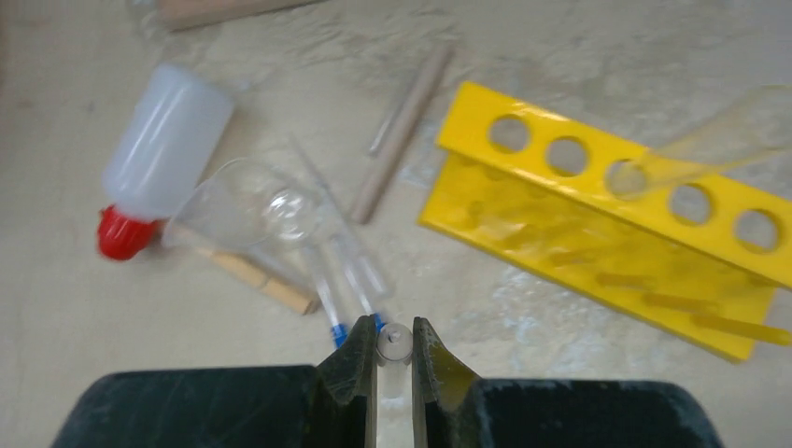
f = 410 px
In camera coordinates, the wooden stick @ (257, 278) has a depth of 30.2 cm.
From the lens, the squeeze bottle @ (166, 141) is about 28.8 cm away.
